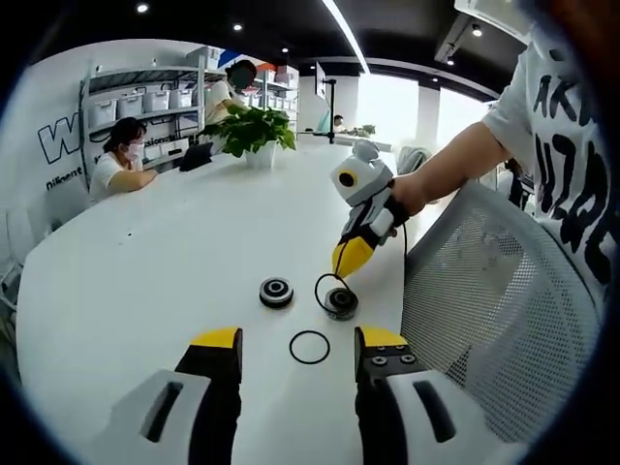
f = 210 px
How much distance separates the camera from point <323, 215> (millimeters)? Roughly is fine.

477 mm

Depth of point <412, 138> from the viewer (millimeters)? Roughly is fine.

4259 mm

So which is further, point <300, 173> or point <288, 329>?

Point <300, 173>

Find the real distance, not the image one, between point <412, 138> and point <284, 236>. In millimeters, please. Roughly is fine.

5309 mm

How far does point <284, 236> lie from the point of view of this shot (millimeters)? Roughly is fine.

393 mm

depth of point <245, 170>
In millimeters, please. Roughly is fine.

837 mm

